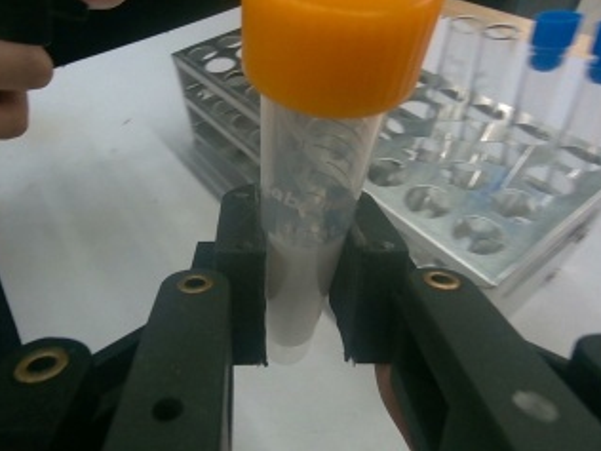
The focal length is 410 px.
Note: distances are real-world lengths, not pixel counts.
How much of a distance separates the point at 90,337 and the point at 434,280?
0.196m

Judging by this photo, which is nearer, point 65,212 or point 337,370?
point 337,370

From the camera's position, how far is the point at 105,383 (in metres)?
0.062

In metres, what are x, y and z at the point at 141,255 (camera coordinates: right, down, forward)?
(-0.098, 0.019, 0.247)

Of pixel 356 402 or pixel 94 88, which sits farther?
pixel 94 88

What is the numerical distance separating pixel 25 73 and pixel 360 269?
0.171 m

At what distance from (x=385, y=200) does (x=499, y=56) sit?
86mm

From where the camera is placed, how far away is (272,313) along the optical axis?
102 mm

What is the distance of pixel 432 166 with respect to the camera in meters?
0.185

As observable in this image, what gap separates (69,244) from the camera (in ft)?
0.831

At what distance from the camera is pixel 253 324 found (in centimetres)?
8.0

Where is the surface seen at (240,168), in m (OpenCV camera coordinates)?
(-0.041, -0.039, 0.279)

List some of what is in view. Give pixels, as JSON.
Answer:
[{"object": "orange cap", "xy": [337, 58]}]

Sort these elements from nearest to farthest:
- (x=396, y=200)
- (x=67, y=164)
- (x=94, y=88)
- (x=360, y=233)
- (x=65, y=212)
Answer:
(x=360, y=233), (x=396, y=200), (x=65, y=212), (x=67, y=164), (x=94, y=88)

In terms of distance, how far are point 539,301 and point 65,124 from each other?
37.3 cm

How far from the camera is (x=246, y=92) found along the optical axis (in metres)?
0.236

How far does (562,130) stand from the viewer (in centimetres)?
18.9

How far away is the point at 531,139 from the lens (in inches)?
7.74
